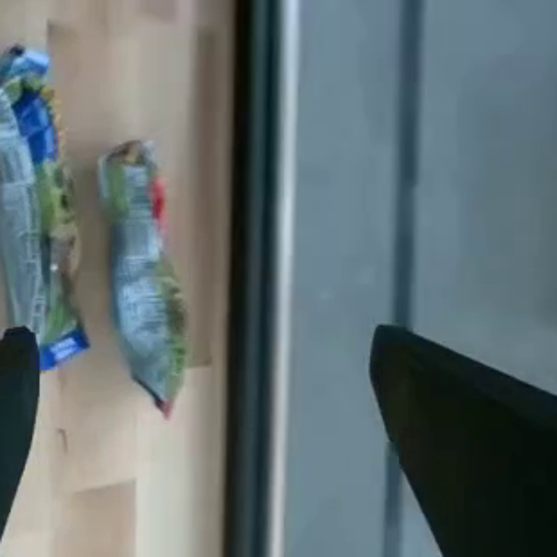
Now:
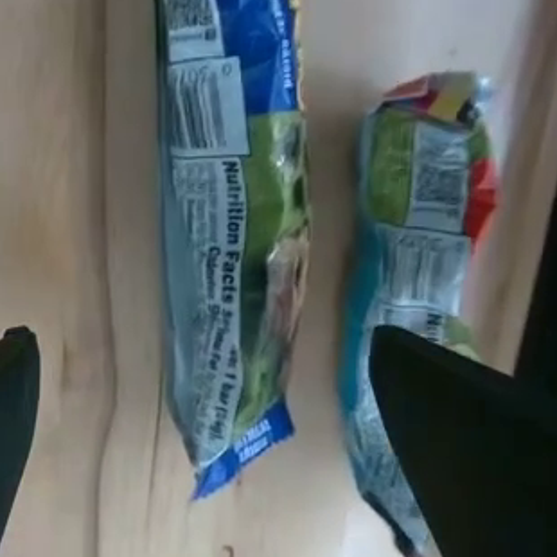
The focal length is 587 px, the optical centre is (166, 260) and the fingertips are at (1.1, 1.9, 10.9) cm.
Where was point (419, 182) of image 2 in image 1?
[128, 193]
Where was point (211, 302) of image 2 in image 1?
[26, 262]
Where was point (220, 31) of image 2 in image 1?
[16, 125]
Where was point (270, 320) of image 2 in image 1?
[57, 267]
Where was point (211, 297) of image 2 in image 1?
[26, 258]
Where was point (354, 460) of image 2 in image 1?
[127, 357]
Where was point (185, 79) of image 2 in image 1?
[1, 148]
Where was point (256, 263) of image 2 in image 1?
[44, 238]
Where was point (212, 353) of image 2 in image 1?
[29, 288]
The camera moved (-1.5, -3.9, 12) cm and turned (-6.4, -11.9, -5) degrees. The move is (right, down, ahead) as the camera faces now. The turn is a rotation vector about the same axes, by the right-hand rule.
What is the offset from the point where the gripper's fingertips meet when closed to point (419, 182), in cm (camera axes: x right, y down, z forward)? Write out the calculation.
Same point in image 1: (128, 193)
Lens distortion: small
With the camera's turn undone = (128, 193) rotated by (6.4, 11.9, 5) degrees = (260, 127)
Shift in x = 260 - 419 = -159 px
Pixels from centre = 260 - 166 = 94 px
Depth = (focal length * move right - pixels from centre * move ahead) / shift = (587 * (-1.5) - 94 * 12) / (-159) = (-880.5 - 1128) / (-159) = -2008.5 / (-159) = 12.6 cm
Right of the camera = (x - centre x) * depth / focal length = (419 - 166) * 12.6 / 587 = 5.4 cm
Down from the camera = (y - centre y) * depth / focal length = (182 - 260) * 12.6 / 587 = -1.7 cm
From the fingertips = (right, down, depth) - fingertips = (5.4, -1.7, 12.6) - (1.1, 1.9, 10.9) = (4.3, -3.6, 1.7) cm
Between the fingers? no
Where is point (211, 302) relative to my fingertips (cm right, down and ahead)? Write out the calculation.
Same point in image 1: (26, 262)
Lens distortion: small
With the camera's turn undone = (26, 262) rotated by (6.4, 11.9, 5) degrees = (153, 190)
Shift in y = 190 - 302 = -112 px
Pixels from centre = 190 - 260 = -70 px
Depth = (focal length * move down - pixels from centre * move ahead) / shift = (587 * (-3.9) - (-70) * 12) / (-112) = (-2289.3 - (-840)) / (-112) = -1449.3 / (-112) = 12.9 cm
Right of the camera = (x - centre x) * depth / focal length = (211 - 166) * 12.9 / 587 = 1.0 cm
Down from the camera = (y - centre y) * depth / focal length = (302 - 260) * 12.9 / 587 = 0.9 cm
From the fingertips = (right, down, depth) - fingertips = (1.0, 0.9, 12.9) - (1.1, 1.9, 10.9) = (-0.1, -1.0, 2.0) cm
Between the fingers? no
